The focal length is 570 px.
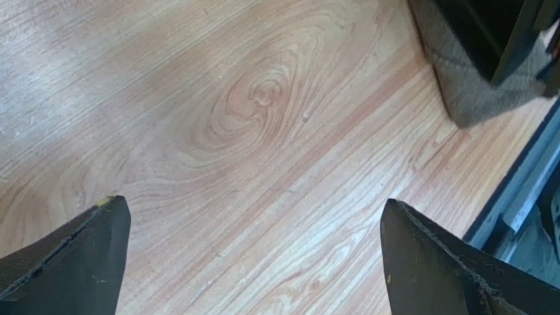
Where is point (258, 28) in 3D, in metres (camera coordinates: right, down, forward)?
(-0.009, -0.050, 0.217)

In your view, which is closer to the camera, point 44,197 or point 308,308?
point 44,197

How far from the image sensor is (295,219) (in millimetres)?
244

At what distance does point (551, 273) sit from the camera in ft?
1.532

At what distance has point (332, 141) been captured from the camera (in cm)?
25.7

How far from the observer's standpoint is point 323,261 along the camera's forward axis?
262 mm

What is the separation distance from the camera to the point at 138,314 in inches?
7.53

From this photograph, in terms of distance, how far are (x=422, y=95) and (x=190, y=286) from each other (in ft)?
0.563

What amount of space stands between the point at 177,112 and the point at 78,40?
43mm

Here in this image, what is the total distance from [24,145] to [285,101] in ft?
0.353

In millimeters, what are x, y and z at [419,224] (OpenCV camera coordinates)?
(30, 14, 123)

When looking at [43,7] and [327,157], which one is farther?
[327,157]

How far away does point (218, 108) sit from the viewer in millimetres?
207

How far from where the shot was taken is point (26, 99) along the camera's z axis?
156 mm

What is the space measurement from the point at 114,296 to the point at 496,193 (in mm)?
326

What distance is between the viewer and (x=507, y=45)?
0.730 ft

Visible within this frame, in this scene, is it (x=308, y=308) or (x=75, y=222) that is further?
(x=308, y=308)

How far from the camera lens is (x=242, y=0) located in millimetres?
210

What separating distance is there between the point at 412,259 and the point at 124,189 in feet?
0.329

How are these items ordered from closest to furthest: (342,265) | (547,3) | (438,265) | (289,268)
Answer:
(438,265) < (547,3) < (289,268) < (342,265)

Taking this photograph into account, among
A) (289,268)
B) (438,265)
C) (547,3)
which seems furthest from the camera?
(289,268)

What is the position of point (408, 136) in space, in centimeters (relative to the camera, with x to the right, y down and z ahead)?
(6.8, -1.1, 30.4)
